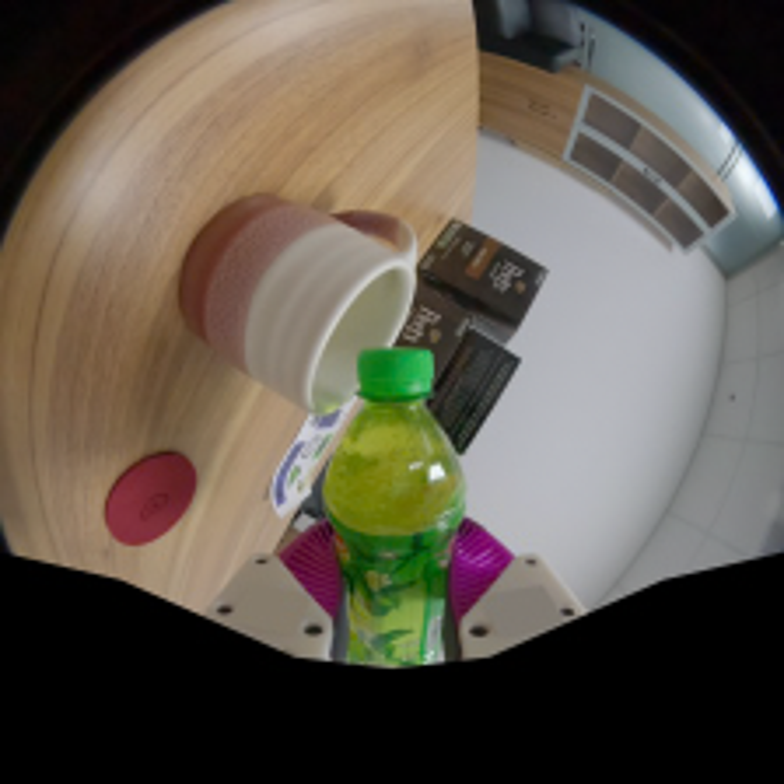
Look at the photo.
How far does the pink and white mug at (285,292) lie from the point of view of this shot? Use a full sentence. The pink and white mug at (285,292) is at a depth of 3.5 in.
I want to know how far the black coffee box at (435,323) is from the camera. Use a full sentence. Looking through the camera, the black coffee box at (435,323) is about 13.3 in away.
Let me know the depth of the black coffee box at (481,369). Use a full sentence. The black coffee box at (481,369) is at a depth of 12.9 in.
